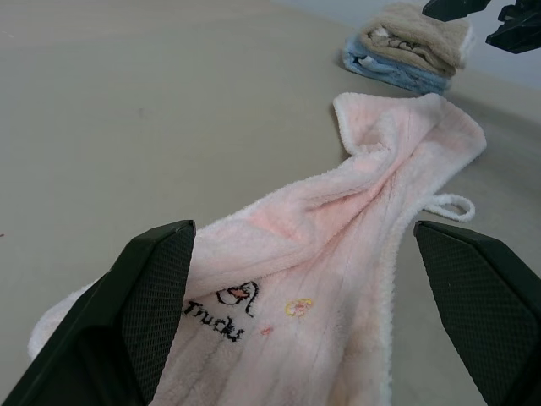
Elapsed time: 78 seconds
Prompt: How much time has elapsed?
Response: 78 seconds

Prompt: Checking: how far is the point at (221,315) from my camera right now? Use cm. Round it.
Response: approx. 16 centimetres

Prompt: Of the spot at (526,305) and the spot at (390,258), which one is farther from the camera?
Response: the spot at (390,258)

Prompt: Estimate how far from the lens the spot at (111,362) is. Use cm. Round it.
Response: approx. 6 centimetres

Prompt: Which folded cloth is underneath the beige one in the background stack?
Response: The blue folded cloth is under the beige one.

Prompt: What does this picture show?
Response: A crumpled pale pink towel with dark embroidery lies on a plain light surface between two black gripper fingers, with a small stack of folded cloths behind it.

Prompt: Please report the distance between the lens and the spot at (243,382). Use cm. Round it.
Response: approx. 14 centimetres

